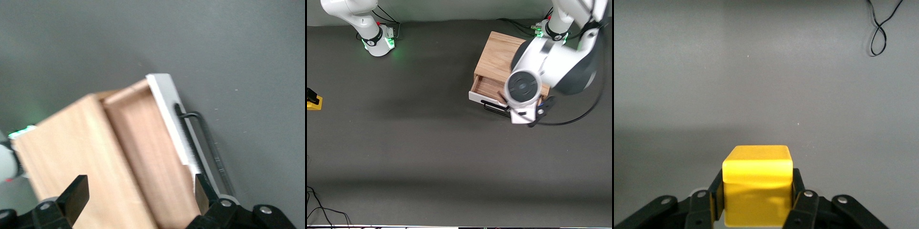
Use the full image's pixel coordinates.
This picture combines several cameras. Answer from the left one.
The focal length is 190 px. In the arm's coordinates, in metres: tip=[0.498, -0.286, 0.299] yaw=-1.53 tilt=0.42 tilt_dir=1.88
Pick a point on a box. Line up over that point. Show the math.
Box: pixel (71, 143)
Going straight down, the gripper lands at: (178, 144)
Offset right in the image ≈ -0.191 m
Offset up in the image ≈ -0.016 m
Image right, in the arm's axes = (cos(yaw), sin(yaw)) = (cos(-1.53), sin(-1.53)) = (0.041, -0.999)
Image up, in the arm's axes = (-sin(yaw), cos(yaw)) = (0.999, 0.041)
Move = offset right × image right + offset up × image up = -0.191 × (0.041, -0.999) + (-0.016) × (0.999, 0.041) = (-0.024, 0.190) m
Target = tip + move = (0.498, -0.286) + (-0.024, 0.190) = (0.474, -0.096) m
Length of the move = √((-0.024)² + 0.190²) = 0.192 m
Lined up to begin with (within 0.02 m)? 0.192 ≥ 0.02, so no
